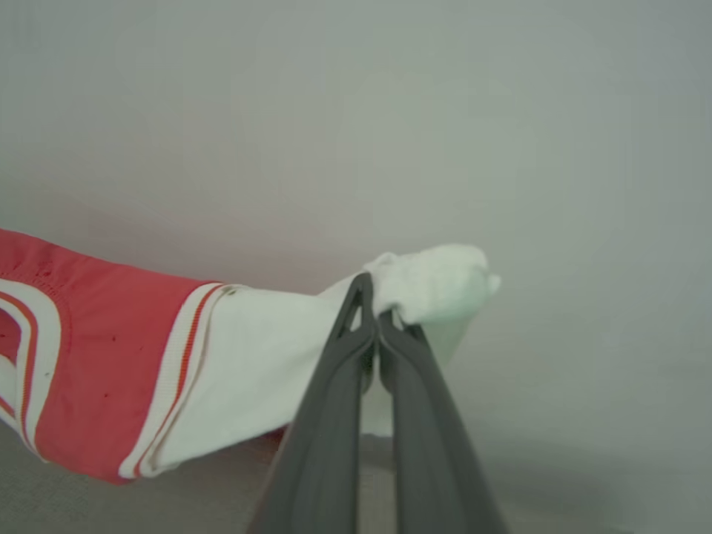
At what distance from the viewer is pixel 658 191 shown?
0.712ft

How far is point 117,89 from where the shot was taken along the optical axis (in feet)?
0.83

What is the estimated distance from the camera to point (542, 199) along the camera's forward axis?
0.773 feet

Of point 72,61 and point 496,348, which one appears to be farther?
point 496,348

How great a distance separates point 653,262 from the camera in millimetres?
244

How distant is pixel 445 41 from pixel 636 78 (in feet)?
0.35

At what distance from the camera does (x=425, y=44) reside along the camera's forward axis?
0.20 m

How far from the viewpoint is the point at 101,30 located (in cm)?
23.5

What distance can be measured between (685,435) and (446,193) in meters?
0.36

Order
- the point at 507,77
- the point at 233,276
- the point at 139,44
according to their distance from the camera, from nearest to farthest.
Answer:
1. the point at 507,77
2. the point at 139,44
3. the point at 233,276

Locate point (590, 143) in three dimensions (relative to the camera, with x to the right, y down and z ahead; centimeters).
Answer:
(14.2, -7.5, 21.0)

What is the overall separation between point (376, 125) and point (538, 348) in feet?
0.76

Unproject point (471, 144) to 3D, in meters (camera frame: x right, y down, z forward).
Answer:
(0.073, -0.078, 0.225)

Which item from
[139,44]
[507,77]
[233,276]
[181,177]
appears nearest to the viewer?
[507,77]

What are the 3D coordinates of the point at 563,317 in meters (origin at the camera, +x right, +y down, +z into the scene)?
(0.169, 0.041, 0.286)

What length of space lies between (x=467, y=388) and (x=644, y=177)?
0.24 metres

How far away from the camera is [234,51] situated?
0.22 meters

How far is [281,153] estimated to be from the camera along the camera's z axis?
10.03 inches

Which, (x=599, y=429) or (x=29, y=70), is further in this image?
(x=599, y=429)

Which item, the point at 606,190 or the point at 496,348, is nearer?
the point at 606,190

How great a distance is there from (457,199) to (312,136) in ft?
0.35

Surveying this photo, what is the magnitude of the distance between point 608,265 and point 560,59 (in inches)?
5.80

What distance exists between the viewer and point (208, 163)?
0.891 feet
